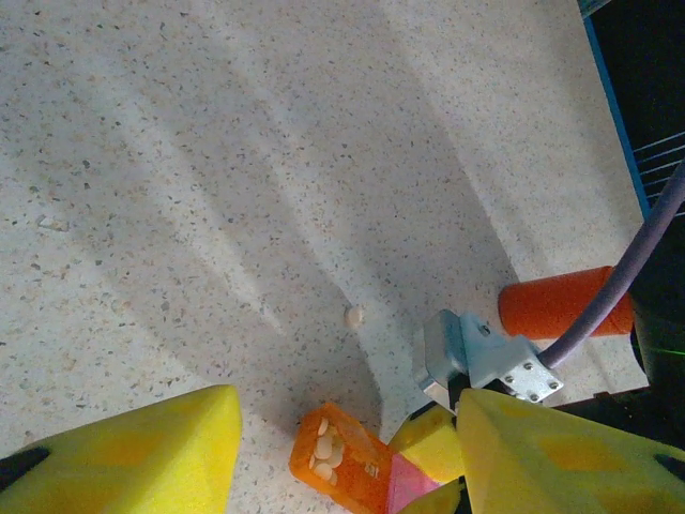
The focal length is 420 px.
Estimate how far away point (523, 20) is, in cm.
51.4
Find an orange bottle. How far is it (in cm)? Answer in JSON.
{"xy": [338, 457], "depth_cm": 21.5}
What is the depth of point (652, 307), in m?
0.152
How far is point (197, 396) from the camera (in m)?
0.084
